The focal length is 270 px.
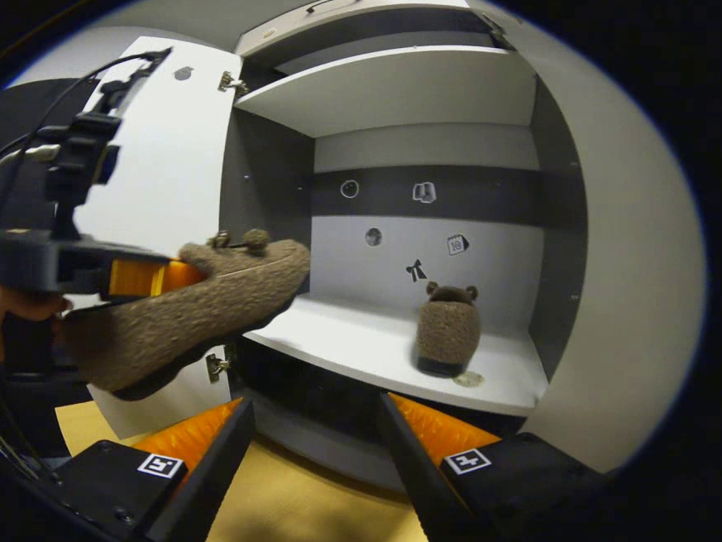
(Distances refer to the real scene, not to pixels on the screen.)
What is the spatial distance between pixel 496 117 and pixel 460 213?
24.8cm

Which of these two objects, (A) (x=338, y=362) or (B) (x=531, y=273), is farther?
(B) (x=531, y=273)

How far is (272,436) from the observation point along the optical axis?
1.173 ft

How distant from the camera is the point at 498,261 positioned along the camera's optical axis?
43.8cm

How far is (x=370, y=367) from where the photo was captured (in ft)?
0.92

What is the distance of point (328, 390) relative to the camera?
0.53 m

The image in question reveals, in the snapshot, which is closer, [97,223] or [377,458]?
[97,223]

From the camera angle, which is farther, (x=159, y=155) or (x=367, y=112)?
(x=367, y=112)

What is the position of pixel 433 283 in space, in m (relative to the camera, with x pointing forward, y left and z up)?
(0.398, -0.113, -0.020)

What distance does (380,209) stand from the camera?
0.53 meters

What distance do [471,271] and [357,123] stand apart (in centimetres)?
42.4

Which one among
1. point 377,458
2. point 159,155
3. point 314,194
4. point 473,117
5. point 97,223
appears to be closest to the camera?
point 97,223

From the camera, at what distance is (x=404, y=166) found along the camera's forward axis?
50.1cm

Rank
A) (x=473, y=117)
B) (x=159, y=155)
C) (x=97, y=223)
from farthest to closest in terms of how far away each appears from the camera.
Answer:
(x=473, y=117), (x=159, y=155), (x=97, y=223)

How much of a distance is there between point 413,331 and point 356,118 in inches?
19.34

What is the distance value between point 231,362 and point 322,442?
24.4 cm

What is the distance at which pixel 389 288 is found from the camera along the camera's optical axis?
542mm

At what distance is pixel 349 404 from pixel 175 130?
2.153 ft

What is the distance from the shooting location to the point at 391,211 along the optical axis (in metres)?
0.52

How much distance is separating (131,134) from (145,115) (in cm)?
4.5

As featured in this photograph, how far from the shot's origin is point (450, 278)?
48.2 centimetres

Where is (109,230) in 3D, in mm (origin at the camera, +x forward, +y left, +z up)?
(221, 318, 68)

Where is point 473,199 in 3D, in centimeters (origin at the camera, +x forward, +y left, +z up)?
(44.8, -21.5, 15.2)
